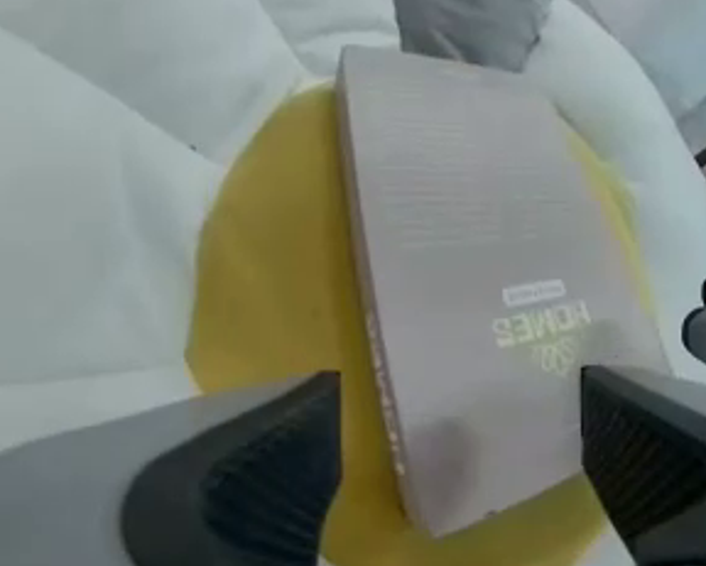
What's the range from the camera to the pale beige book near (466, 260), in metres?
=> 0.174 metres.
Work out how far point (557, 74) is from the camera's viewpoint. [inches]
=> Estimated at 12.9 inches.
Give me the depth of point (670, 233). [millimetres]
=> 262 millimetres or so.
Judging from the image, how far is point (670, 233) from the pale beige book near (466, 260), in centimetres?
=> Looks like 25.2 centimetres.
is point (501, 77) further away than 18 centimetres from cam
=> yes
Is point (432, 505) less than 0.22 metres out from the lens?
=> yes
